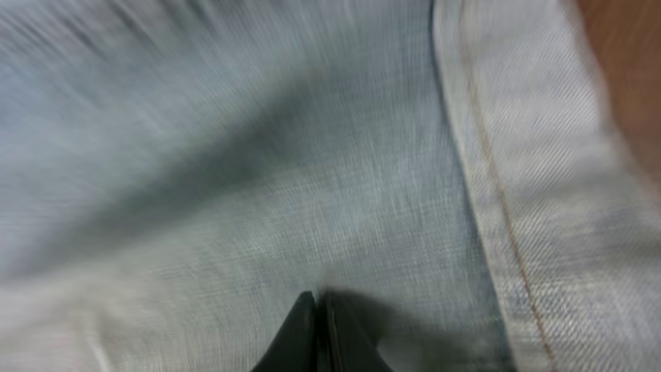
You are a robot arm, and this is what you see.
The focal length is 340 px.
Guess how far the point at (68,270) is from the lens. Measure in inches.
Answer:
5.6 in
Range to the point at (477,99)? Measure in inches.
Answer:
4.2 in
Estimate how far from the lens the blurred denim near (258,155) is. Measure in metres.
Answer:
0.124 m
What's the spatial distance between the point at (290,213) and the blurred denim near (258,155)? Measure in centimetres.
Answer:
2.5 cm
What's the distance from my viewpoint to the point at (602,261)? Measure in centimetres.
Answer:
9.9 cm
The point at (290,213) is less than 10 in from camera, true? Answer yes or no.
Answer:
yes
